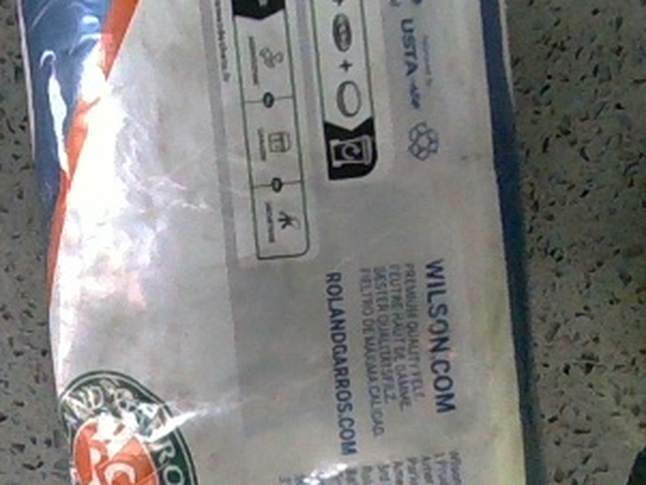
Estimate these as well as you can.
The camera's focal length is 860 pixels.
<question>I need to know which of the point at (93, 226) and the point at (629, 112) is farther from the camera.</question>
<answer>the point at (629, 112)</answer>
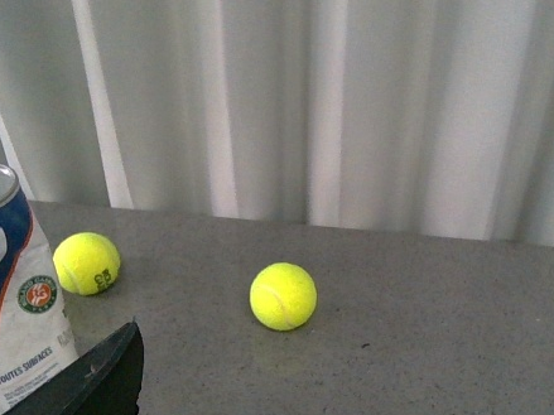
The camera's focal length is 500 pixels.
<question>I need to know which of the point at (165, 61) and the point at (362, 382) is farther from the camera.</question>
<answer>the point at (165, 61)</answer>
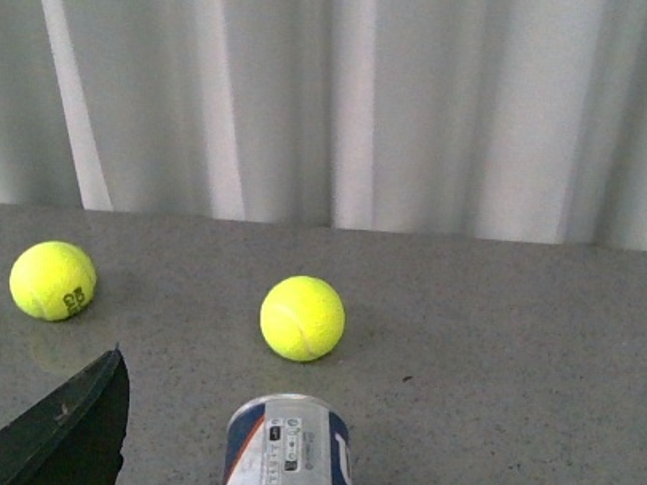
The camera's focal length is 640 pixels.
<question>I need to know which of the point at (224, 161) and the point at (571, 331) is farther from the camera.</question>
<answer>the point at (224, 161)</answer>
